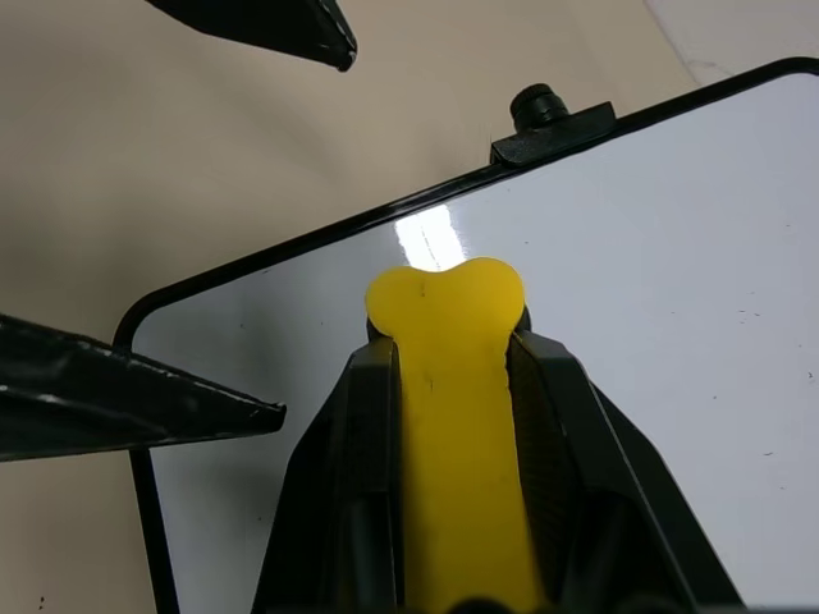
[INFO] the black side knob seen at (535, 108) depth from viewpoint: 4.9 in
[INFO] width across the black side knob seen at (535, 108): 0.5 in
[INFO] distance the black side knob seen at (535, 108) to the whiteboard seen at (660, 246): 1.8 in
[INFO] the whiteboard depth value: 4.6 in
